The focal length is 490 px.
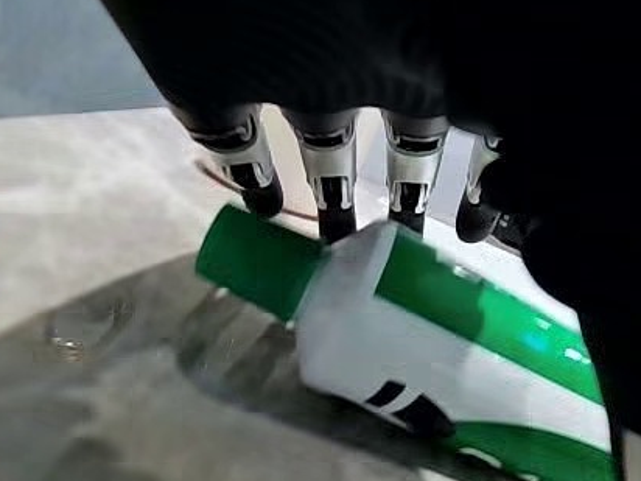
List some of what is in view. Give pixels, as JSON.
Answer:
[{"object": "green cap", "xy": [257, 259]}]

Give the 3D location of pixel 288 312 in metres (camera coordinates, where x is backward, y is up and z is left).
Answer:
(-0.151, -0.022, 0.010)

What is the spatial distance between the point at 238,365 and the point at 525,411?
3.25 inches

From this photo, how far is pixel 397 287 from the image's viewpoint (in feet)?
0.46

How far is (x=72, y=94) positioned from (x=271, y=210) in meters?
0.44

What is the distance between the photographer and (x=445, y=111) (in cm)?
7.1

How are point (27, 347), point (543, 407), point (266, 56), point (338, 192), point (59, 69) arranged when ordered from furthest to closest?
1. point (59, 69)
2. point (338, 192)
3. point (543, 407)
4. point (27, 347)
5. point (266, 56)

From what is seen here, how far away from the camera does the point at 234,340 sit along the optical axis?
0.14 metres

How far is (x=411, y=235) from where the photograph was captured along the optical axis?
0.15 meters

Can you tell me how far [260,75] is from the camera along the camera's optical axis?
0.09 m

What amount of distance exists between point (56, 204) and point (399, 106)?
4.09 inches

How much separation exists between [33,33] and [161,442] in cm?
51.8

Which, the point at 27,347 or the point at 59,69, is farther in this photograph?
the point at 59,69

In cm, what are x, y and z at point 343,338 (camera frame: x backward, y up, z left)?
(-13.9, -2.8, -0.6)

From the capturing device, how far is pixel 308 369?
0.14m

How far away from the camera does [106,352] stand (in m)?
0.11

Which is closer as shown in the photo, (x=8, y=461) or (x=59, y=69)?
(x=8, y=461)

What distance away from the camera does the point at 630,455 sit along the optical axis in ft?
0.19
